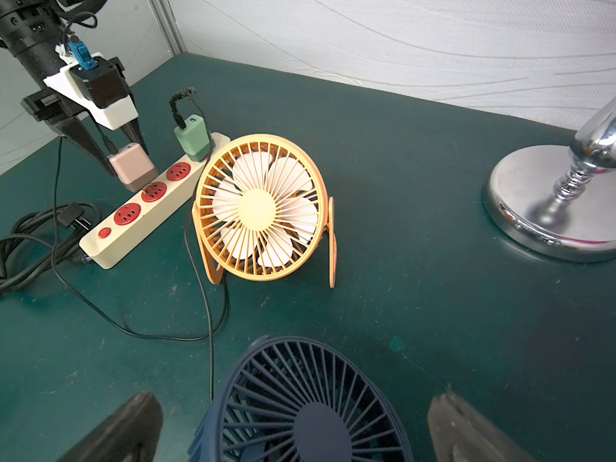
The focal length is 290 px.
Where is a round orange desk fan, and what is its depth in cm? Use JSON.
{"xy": [264, 205], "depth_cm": 28.5}
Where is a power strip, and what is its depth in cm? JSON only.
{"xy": [137, 218], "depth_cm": 38.8}
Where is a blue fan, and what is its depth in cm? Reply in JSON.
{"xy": [301, 440], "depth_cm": 15.9}
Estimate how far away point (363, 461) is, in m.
0.166
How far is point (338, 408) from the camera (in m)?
0.180
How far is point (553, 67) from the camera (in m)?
0.372
